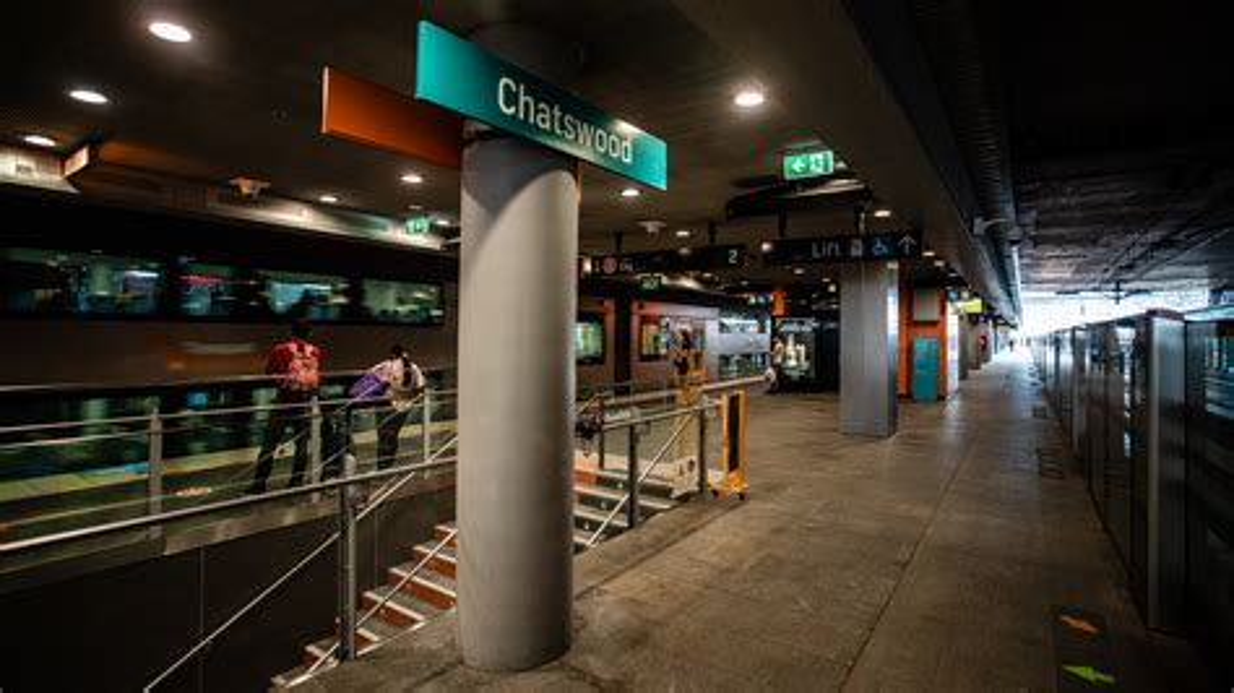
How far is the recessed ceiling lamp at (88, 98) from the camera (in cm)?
441.8
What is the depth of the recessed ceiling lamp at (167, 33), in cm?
340.2
